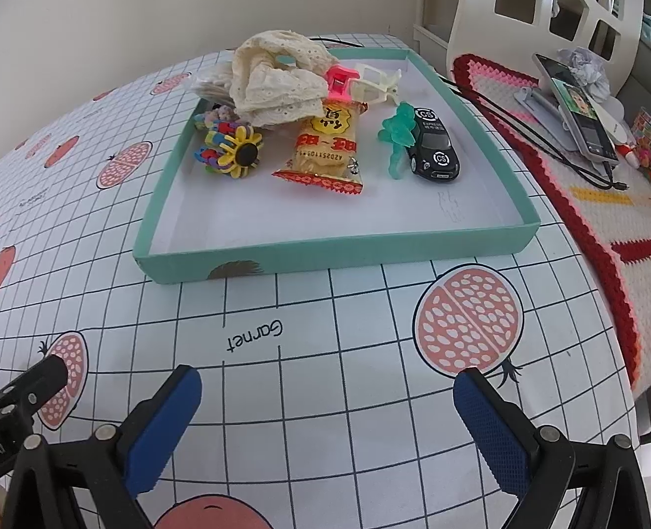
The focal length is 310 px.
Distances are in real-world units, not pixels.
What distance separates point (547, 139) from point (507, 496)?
352mm

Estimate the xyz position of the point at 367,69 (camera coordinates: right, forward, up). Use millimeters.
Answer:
(40, 252, 191)

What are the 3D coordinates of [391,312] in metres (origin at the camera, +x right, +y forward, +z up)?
(0.034, 0.152, -0.024)

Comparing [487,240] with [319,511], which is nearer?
[319,511]

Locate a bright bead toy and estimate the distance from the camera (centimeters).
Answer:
[233,150], 18.8 centimeters

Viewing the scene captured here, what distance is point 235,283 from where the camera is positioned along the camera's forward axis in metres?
0.17

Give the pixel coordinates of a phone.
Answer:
[577,108]

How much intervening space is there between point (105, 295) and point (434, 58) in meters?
0.60

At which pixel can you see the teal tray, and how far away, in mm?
(334,254), 153 mm

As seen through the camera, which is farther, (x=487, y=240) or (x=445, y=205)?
(x=445, y=205)

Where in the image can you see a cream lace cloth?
(270,73)

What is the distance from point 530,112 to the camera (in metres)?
0.29

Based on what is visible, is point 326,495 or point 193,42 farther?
point 193,42

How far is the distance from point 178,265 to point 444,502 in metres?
0.18

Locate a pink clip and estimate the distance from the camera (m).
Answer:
[339,83], 0.219 m

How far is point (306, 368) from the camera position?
138mm

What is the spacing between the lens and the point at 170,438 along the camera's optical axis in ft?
0.24

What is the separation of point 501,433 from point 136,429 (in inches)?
3.90

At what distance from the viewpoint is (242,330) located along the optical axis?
150 millimetres

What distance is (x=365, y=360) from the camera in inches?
5.47

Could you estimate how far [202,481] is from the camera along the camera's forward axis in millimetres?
108

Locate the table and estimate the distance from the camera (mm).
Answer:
(320, 326), 149 mm

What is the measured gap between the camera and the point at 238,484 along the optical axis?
0.354ft
